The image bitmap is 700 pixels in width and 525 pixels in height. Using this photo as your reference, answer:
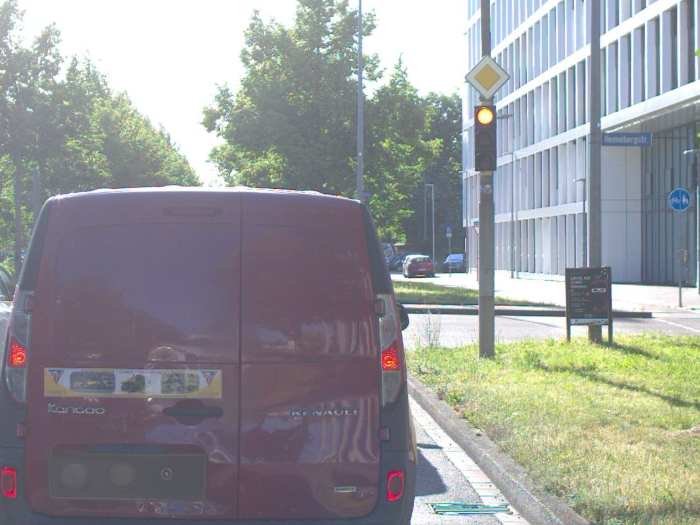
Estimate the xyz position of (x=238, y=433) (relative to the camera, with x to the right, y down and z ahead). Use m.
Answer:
(-0.44, 0.68, 7.55)

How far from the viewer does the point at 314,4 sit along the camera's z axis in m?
68.6

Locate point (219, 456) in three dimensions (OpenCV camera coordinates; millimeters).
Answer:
(-506, 741, 7306)

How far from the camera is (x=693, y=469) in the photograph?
1211 centimetres

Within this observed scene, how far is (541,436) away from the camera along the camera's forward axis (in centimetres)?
1426

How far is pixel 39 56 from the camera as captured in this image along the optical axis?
67.6m

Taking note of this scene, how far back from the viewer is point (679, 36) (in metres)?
68.2

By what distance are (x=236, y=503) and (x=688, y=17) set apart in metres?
62.6

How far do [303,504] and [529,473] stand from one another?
5.12 m

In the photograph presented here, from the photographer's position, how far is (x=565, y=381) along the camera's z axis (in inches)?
761

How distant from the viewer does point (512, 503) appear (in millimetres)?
11892

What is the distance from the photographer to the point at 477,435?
48.5 ft

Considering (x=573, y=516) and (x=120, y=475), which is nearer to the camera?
(x=120, y=475)

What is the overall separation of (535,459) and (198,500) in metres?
5.51

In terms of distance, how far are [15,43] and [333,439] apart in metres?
62.6

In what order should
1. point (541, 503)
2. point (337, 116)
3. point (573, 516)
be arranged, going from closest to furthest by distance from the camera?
point (573, 516) → point (541, 503) → point (337, 116)

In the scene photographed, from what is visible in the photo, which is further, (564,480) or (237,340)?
(564,480)

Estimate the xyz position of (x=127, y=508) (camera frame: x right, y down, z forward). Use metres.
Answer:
(-0.87, 0.96, 7.43)

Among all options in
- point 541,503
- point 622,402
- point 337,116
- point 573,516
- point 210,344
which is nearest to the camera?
point 210,344

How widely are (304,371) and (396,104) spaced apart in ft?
194

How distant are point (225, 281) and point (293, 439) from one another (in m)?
0.68

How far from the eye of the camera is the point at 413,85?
6706 centimetres
